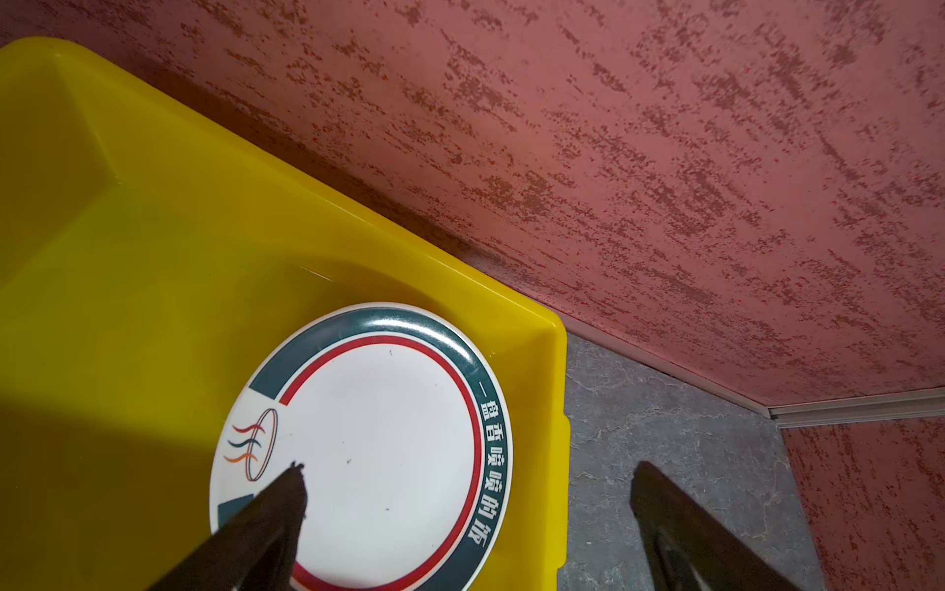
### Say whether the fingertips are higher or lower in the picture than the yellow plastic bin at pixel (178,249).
lower

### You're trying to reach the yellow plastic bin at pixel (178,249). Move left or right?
left

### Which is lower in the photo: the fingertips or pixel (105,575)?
pixel (105,575)

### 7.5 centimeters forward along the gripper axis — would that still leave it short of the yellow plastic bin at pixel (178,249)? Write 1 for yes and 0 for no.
1

